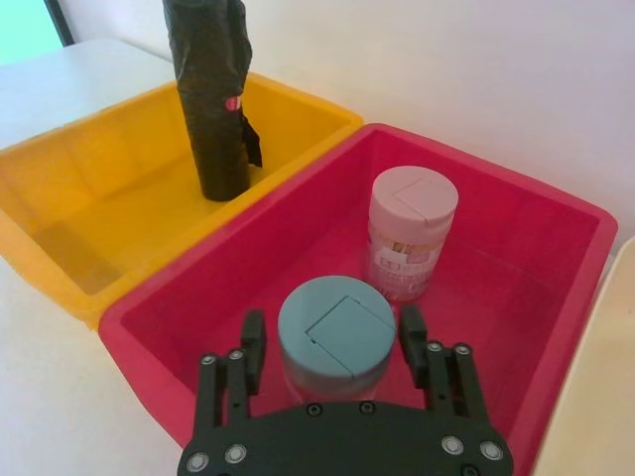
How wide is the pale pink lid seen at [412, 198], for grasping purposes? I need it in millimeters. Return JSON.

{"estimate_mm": 45}

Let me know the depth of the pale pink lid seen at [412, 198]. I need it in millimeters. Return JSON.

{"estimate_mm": 217}

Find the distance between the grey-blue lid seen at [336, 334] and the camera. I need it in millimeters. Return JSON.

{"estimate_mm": 155}

